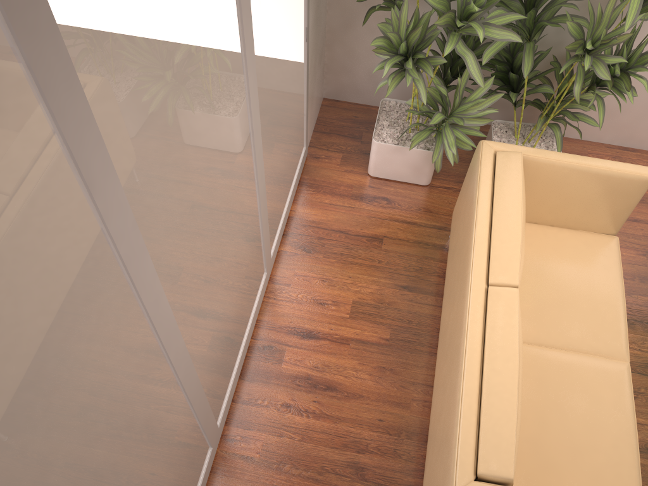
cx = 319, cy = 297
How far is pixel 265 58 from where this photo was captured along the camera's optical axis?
2270 millimetres

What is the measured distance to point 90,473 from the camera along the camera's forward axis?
1378 millimetres

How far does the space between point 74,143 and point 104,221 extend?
0.68 feet

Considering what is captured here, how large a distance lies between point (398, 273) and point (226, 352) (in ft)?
4.08

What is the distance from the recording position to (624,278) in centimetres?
336

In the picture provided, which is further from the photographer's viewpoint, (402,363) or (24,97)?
(402,363)

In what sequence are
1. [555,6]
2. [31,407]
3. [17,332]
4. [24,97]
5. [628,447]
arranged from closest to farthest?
[24,97]
[17,332]
[31,407]
[628,447]
[555,6]

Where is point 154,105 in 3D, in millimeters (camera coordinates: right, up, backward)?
(-397, 461, -1345)

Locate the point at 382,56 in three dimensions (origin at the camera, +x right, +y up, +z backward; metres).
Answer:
(0.34, 1.31, -3.04)

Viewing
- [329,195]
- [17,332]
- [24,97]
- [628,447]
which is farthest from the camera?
[329,195]

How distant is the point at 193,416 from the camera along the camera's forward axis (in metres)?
2.22

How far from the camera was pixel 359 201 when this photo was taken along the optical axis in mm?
3615

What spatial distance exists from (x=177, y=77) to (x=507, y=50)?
8.24 feet

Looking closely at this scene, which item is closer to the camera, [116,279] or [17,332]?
[17,332]

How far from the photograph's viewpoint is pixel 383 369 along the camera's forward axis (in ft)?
9.86

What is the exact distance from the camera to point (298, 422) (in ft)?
9.32

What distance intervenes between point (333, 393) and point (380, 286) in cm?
73

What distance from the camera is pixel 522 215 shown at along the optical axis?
2.51 meters

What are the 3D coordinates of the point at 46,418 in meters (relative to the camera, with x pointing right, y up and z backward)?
(-0.55, -0.24, -1.13)

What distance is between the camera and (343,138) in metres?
3.91

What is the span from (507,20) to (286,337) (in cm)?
192

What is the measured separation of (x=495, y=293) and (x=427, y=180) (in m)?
1.54

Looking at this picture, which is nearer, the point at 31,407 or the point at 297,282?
the point at 31,407
